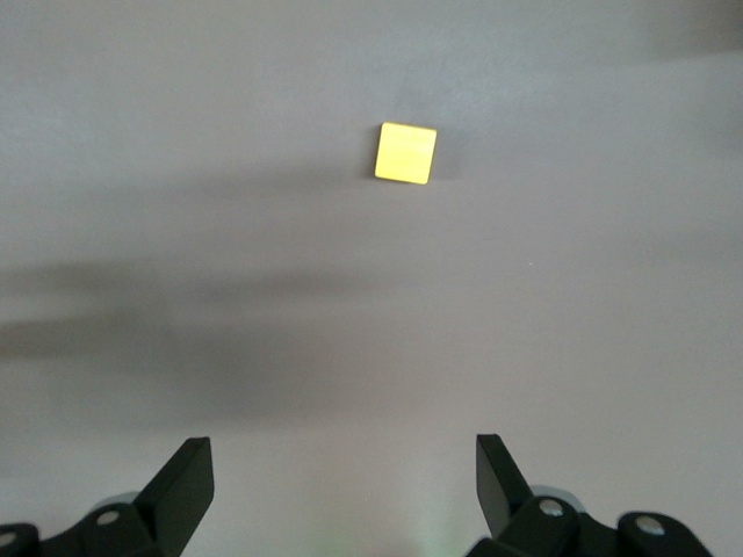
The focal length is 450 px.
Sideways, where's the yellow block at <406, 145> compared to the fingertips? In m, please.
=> Looks like 0.043 m right.
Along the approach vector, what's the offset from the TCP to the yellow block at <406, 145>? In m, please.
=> 0.270 m more.
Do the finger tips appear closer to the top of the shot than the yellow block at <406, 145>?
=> No.
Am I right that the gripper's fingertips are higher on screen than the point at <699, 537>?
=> Yes.
